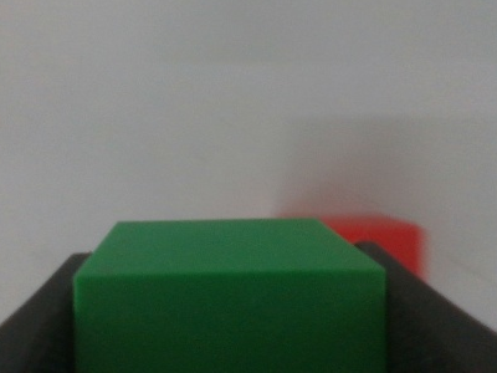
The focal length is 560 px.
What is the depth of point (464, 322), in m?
0.084
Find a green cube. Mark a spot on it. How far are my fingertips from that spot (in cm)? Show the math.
Where the fingertips would meet: pixel (236, 287), depth: about 11.9 cm
Green cube: pixel (246, 296), depth: about 9.7 cm
Ahead = object depth - fingertip depth = 9.7 - 11.9 = -2.2 cm
Right of the fingertips: about 0.1 cm
Down from the fingertips: about -0.4 cm
Total distance = sqrt(ahead^2 + right^2 + down^2) = sqrt((-2.2)^2 + 0.1^2 + (-0.4)^2) = 2.2 cm
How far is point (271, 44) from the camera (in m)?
0.259
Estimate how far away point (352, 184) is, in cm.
25.5
